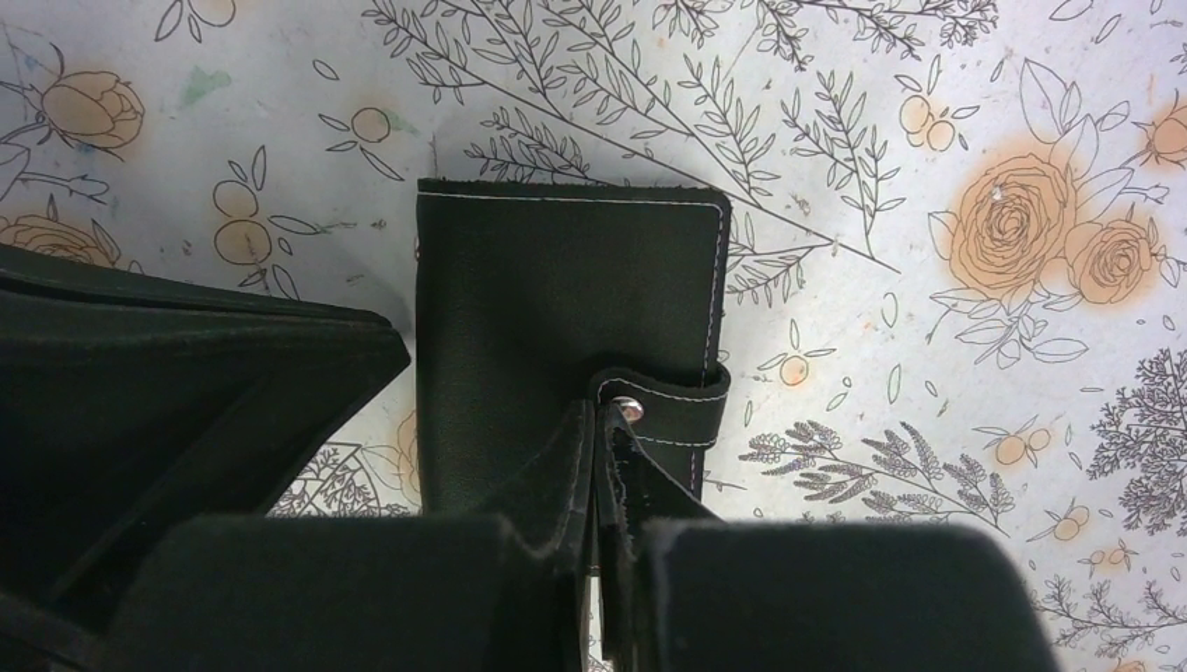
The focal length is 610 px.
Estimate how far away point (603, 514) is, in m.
0.08
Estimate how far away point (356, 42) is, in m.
0.14
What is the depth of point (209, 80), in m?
0.13
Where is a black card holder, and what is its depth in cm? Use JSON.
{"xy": [570, 273], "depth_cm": 15.0}
